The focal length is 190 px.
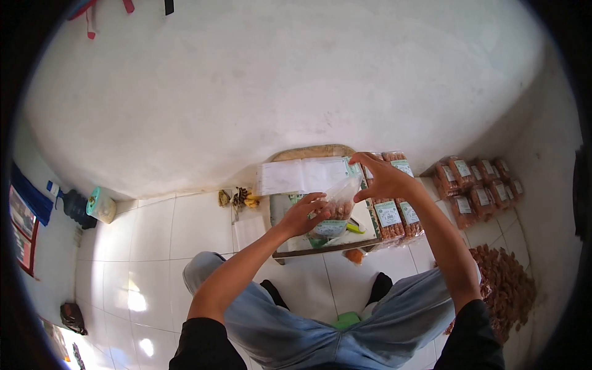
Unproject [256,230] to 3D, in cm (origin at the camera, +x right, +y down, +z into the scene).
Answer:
(-19.7, 17.9, 85.8)

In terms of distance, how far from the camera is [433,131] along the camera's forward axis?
665 mm

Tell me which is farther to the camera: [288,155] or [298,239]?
[288,155]

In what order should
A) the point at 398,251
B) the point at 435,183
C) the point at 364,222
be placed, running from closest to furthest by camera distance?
the point at 364,222 → the point at 398,251 → the point at 435,183

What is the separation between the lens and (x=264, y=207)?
3.004ft

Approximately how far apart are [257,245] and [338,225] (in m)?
0.254

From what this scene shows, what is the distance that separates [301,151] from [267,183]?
0.194m

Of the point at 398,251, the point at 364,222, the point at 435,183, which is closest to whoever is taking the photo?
the point at 364,222

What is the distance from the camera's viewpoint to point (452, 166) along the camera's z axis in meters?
0.768

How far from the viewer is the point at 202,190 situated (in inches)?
38.92

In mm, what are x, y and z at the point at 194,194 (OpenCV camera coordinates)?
(-625, 13, 1007)

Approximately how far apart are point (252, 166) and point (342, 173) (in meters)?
0.410

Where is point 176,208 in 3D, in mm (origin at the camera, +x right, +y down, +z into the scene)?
(-741, 97, 969)

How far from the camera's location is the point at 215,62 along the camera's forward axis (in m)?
0.435

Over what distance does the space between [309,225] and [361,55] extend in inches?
20.53

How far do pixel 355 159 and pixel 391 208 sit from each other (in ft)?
1.373

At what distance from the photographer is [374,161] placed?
1.150ft

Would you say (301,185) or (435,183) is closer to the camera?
(301,185)

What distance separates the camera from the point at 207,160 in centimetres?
80.8

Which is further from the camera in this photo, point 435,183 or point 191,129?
point 435,183

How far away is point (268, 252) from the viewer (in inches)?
15.68

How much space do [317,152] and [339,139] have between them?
0.110 meters

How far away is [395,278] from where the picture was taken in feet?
2.193
